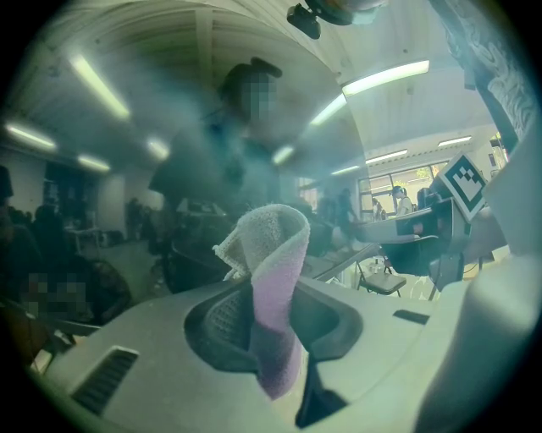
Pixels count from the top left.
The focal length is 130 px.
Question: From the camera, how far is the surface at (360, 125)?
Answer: 2.24 metres

